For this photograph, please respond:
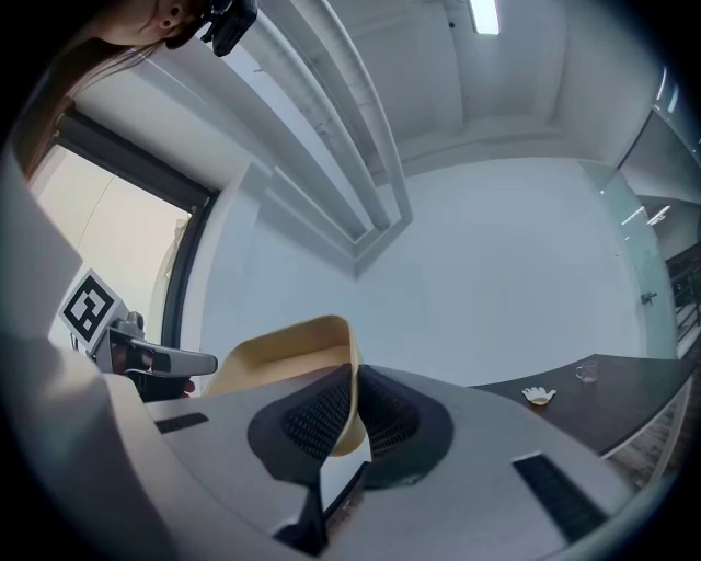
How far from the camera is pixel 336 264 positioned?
1.196m

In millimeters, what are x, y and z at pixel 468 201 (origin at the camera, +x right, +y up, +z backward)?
(1027, 720, -1217)

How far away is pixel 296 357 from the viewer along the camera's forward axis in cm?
17.8

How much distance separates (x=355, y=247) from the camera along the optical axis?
1.574 metres

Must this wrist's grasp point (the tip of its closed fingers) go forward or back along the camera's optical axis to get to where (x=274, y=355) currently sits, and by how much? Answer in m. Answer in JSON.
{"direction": "forward", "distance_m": 0.070}

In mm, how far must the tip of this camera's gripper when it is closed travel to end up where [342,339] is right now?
52

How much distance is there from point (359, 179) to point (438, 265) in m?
0.861

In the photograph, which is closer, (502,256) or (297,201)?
(297,201)

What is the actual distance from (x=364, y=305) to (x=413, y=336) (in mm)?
476

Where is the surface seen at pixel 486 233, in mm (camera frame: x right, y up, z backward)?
(1080, 386, -1096)

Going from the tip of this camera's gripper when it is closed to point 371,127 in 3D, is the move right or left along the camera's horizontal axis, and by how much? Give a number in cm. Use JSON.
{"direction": "right", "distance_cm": 10.0}

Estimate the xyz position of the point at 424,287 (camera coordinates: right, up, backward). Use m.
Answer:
(0.553, -0.046, -1.223)

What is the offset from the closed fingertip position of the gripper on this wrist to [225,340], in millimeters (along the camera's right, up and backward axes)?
(-349, -110, -274)

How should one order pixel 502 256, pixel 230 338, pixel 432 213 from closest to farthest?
1. pixel 230 338
2. pixel 502 256
3. pixel 432 213

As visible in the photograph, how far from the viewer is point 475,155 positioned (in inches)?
49.88

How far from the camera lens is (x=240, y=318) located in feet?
1.550

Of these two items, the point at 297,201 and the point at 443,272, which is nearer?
the point at 297,201

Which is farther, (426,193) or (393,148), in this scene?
(426,193)

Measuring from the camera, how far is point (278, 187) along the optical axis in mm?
711

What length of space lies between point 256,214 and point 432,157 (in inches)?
75.95

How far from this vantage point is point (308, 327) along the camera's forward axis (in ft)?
0.527

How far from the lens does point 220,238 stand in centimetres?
41.3

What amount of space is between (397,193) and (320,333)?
123.1 cm

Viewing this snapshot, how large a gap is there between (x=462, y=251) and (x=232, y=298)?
1453 millimetres

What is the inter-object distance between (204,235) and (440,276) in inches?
57.26

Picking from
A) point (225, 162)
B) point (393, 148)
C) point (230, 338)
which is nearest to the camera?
point (230, 338)

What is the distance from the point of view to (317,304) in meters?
0.916
